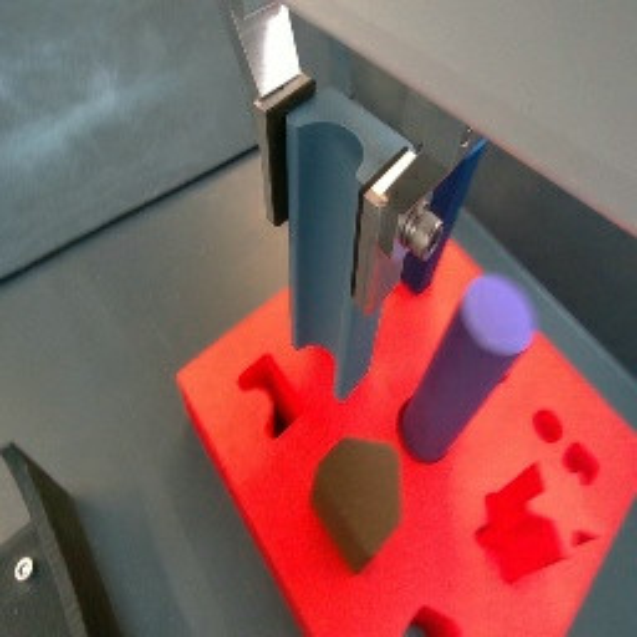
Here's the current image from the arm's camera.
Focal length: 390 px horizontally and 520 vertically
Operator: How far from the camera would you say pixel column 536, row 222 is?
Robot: 37 centimeters
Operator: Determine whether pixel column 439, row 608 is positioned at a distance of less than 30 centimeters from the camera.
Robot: yes
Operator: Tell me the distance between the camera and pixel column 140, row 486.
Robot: 27 centimeters
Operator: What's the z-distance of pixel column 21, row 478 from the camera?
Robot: 20 centimeters
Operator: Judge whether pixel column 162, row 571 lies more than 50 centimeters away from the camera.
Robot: no
